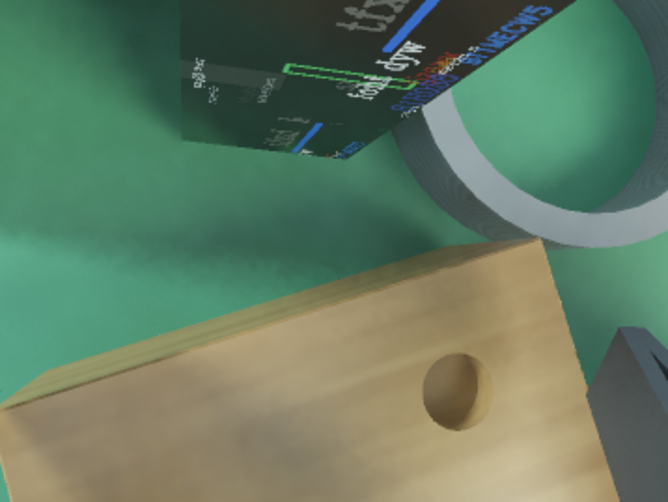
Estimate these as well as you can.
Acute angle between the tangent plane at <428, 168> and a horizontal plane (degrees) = 90
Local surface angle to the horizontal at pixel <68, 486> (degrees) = 0
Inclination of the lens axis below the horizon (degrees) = 77
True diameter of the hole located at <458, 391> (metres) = 0.014
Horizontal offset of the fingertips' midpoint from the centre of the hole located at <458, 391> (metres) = 0.035
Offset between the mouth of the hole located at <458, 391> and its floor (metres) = 0.007
